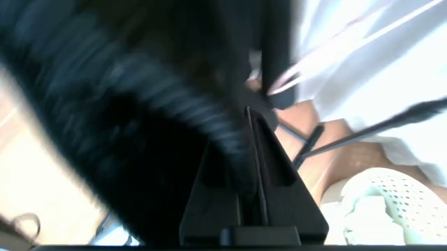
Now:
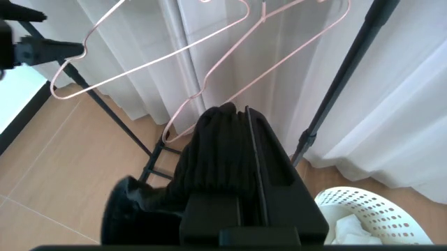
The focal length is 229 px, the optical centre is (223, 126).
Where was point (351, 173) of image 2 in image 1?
[398, 155]
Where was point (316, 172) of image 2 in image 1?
[356, 144]
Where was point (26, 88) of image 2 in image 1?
out of view
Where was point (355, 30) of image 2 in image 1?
out of view
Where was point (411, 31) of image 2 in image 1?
out of view
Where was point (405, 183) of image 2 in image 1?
out of view
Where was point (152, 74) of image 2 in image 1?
out of view
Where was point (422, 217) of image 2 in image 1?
out of view
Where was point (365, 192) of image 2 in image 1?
[413, 183]
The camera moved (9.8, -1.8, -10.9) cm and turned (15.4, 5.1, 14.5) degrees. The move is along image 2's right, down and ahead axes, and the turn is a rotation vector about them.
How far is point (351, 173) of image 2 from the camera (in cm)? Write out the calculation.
Same point in image 1: (398, 155)
Lens distortion: small
With the camera's turn undone = (398, 155) rotated by (-15.4, -5.1, -14.5) degrees = (384, 174)
Parallax in x = 384 - 351 = 33 px
Pixels from centre = 384 - 223 = 161 px
Depth = (focal length * move right - pixels from centre * move ahead) / parallax = (229 * 9.8 - 161 * (-10.9)) / 33 = (2244.2 - (-1754.9)) / 33 = 3999.1 / 33 = 121.2 cm
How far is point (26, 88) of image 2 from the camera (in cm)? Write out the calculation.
Same point in image 1: out of view, so can't triangulate
Estimated depth ≈ 153.7 cm
